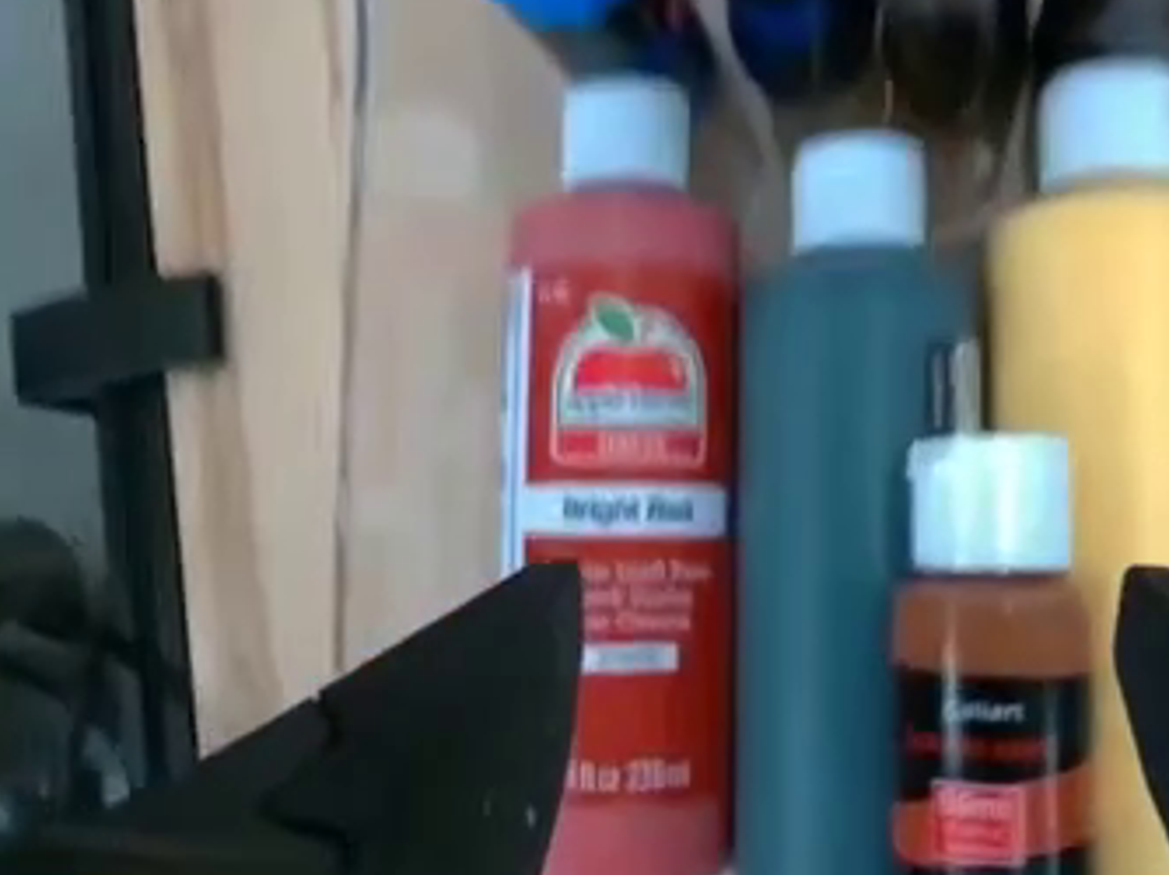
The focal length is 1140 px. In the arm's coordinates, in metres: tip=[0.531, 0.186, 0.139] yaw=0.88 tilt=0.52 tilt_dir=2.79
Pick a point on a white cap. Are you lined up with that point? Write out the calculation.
White cap: at (992, 477)
Spot straight below the gripper: (902, 591)
Error right in the picture ≈ 0.015 m
Error up in the picture ≈ 0.018 m
Picture right, in the arm's axes = (cos(yaw), sin(yaw)) = (cos(0.88), sin(0.88)) = (0.637, 0.771)
Picture up, in the arm's axes = (-sin(yaw), cos(yaw)) = (-0.771, 0.637)
Move = error right × picture right + error up × picture up = 0.015 × (0.637, 0.771) + 0.018 × (-0.771, 0.637) = (-0.004, 0.023) m
New position = tip + move = (0.531, 0.186) + (-0.004, 0.023) = (0.527, 0.209) m
Length of the move = √((-0.004)² + 0.023²) = 0.023 m
Lined up (within 0.02 m)? 0.023 ≥ 0.02, so no
